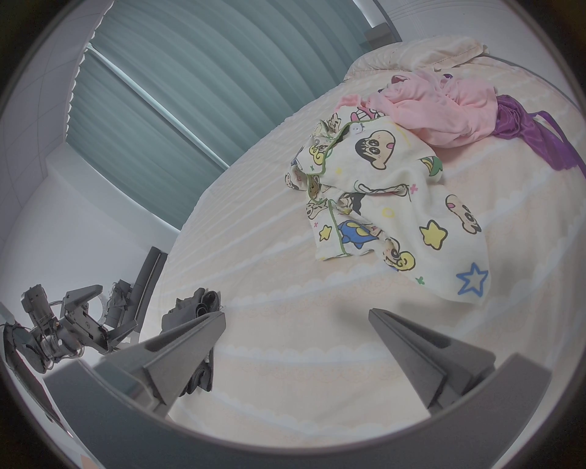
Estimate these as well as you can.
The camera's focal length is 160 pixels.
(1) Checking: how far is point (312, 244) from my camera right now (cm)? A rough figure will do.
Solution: approx. 22 cm
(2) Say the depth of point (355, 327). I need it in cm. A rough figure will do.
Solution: approx. 13 cm
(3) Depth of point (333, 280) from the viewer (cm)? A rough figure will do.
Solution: approx. 17 cm
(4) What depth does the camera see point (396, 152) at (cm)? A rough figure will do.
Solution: approx. 13 cm
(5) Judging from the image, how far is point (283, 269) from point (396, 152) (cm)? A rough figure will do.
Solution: approx. 20 cm
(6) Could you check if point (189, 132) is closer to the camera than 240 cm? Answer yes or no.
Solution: yes
